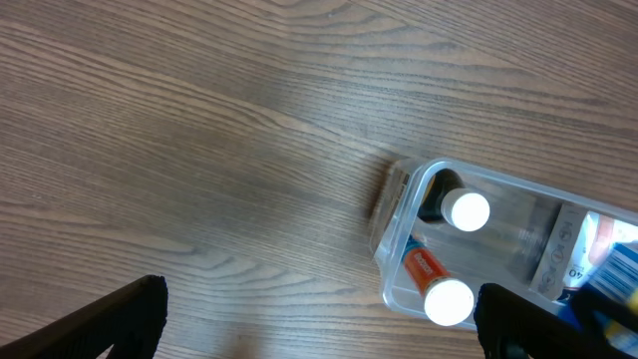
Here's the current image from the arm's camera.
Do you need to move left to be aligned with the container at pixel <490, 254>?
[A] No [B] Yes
A
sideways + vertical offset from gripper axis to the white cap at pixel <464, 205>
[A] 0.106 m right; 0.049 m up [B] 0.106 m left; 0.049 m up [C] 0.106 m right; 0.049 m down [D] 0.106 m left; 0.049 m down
C
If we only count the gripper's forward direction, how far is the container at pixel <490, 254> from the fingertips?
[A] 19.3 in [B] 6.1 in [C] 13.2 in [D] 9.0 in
D
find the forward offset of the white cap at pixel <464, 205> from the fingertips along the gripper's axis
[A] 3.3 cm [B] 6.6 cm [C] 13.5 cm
C
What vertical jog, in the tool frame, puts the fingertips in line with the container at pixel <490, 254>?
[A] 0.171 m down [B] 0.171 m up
A
